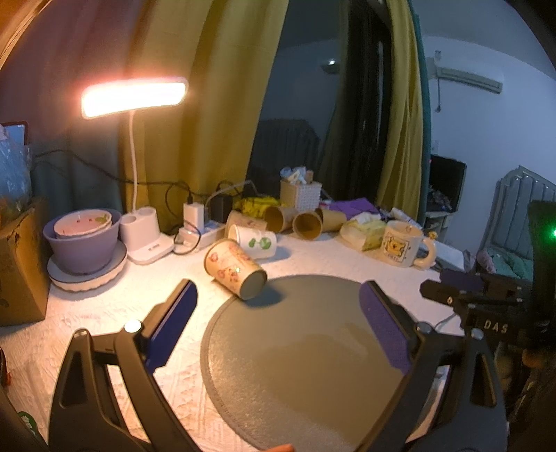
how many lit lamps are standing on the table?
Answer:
there's one lit lamp on the table.
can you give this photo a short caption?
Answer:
a robot gripper reaches over a cluttered white table with a lit lamp and curtains behind it.
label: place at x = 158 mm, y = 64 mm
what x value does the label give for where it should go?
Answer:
the label gives an x value of 158 mm.
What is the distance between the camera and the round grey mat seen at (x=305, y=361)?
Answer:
20.6 cm
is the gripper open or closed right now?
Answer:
the gripper is open.
